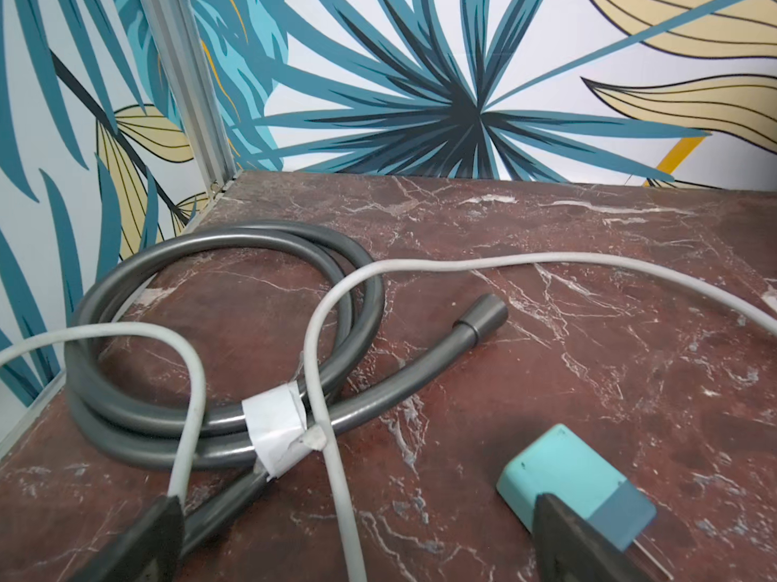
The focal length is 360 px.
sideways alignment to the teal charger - 90 millimeters right.
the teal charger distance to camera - 157 millimeters.
